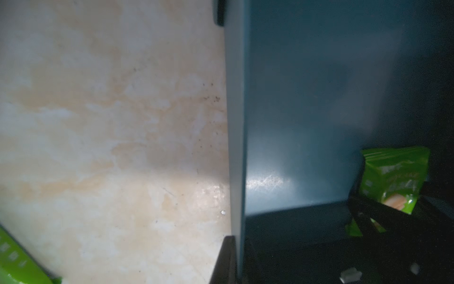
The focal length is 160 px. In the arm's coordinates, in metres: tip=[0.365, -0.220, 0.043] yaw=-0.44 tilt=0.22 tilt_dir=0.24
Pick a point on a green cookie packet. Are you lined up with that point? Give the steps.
Green cookie packet: at (395, 175)
Going straight down, the gripper lands at: (222, 201)
Error right in the picture ≈ 0.127 m
Error up in the picture ≈ 0.022 m
Picture right, in the arm's axes = (cos(yaw), sin(yaw)) = (cos(-0.44), sin(-0.44)) = (0.905, -0.426)
Picture up, in the arm's axes = (-sin(yaw), cos(yaw)) = (0.426, 0.905)
Move = error right × picture right + error up × picture up = 0.127 × (0.905, -0.426) + 0.022 × (0.426, 0.905) = (0.124, -0.034) m
New position = tip + move = (0.365, -0.220) + (0.124, -0.034) = (0.489, -0.254) m
Distance to move = √(0.124² + (-0.034)²) = 0.129 m
Lined up (within 0.02 m)? 0.129 ≥ 0.02, so no
